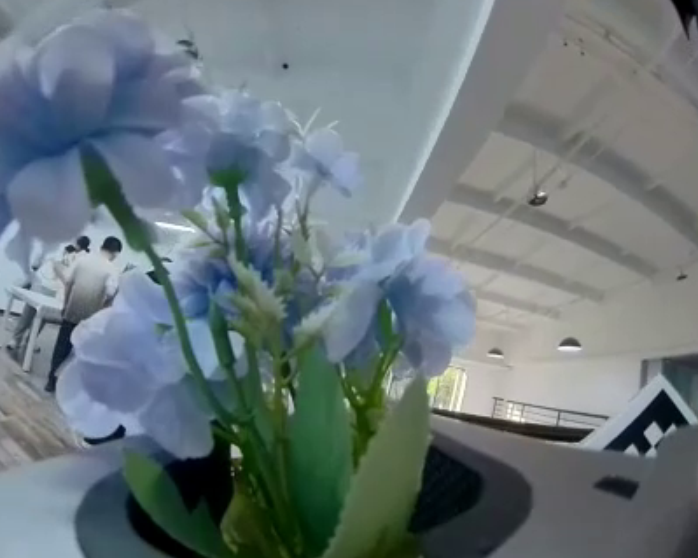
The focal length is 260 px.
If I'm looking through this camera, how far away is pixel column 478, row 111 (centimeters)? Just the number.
96.5
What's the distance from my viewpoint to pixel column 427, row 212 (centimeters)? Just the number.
174.6
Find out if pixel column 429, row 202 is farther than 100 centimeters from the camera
yes
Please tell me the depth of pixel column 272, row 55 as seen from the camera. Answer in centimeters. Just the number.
210.6
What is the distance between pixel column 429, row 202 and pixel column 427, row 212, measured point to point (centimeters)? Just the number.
12.3
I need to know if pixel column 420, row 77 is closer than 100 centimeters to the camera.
no
